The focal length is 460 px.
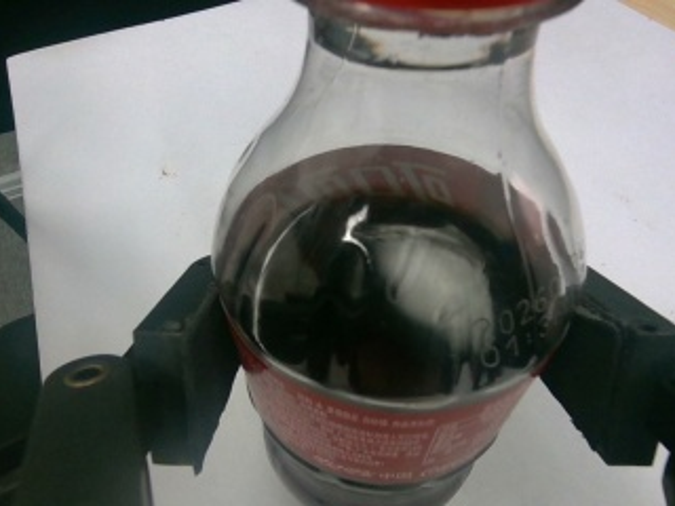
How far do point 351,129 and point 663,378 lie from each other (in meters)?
0.06

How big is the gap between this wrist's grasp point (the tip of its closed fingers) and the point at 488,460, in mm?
113

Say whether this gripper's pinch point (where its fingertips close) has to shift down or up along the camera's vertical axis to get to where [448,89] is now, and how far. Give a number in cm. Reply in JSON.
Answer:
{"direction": "up", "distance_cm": 2.7}

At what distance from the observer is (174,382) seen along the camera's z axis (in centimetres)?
7.3

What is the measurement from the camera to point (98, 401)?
0.06m

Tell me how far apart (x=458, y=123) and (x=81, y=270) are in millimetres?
243

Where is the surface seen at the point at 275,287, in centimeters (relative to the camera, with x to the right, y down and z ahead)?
(-1.0, 0.5, 7.1)

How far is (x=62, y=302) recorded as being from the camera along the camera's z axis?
0.23m

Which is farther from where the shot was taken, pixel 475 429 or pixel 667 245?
pixel 667 245

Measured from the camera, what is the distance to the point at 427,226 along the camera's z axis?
6.5 cm

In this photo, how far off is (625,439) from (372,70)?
0.243ft

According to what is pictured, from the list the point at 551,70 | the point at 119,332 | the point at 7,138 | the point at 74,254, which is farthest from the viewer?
the point at 7,138

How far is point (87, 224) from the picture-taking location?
266mm

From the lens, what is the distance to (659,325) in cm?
7.4

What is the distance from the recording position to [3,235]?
1136 mm

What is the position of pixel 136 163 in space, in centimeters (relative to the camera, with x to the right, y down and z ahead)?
(-13.0, -5.8, 29.5)

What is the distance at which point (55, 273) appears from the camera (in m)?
0.25

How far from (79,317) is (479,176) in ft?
0.74

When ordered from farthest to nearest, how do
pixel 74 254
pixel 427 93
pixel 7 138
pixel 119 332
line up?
pixel 7 138, pixel 74 254, pixel 119 332, pixel 427 93

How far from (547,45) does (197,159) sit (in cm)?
28.2

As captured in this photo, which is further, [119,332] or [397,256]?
[119,332]

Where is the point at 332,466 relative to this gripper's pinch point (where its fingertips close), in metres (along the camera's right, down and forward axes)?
(-0.011, 0.034, -0.026)

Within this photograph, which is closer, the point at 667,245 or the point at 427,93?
the point at 427,93

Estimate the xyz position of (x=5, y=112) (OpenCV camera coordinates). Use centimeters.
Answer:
(-77.2, -32.6, 106.2)

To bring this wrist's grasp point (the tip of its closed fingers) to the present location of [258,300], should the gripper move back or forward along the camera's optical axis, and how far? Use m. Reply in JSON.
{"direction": "back", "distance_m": 0.039}

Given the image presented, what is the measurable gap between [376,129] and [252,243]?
0.03 m

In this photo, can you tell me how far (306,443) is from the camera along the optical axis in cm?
8.4
